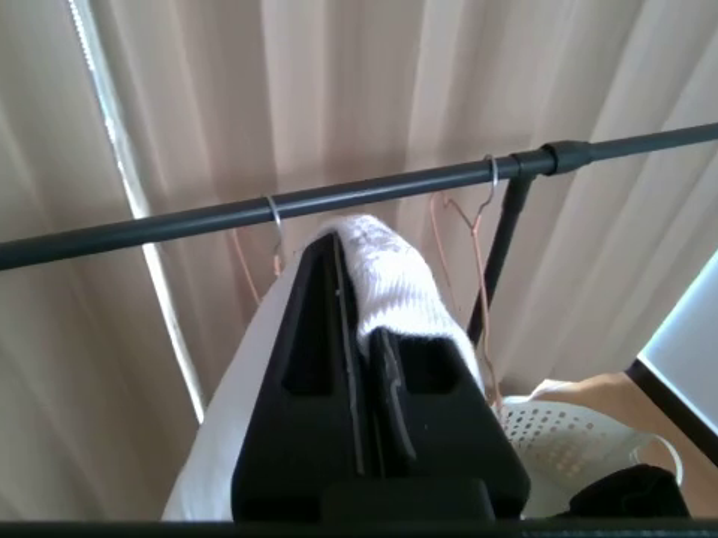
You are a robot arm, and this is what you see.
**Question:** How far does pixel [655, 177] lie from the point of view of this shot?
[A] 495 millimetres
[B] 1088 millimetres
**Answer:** [B]

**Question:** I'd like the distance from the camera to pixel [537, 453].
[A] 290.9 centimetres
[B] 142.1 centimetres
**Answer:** [B]

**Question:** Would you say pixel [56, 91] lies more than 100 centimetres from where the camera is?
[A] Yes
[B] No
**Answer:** [B]

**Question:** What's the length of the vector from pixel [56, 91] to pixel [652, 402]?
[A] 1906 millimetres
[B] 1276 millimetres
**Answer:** [A]

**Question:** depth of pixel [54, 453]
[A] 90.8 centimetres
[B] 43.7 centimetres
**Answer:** [A]

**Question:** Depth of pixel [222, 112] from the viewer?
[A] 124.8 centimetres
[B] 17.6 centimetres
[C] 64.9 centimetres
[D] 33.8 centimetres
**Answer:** [C]

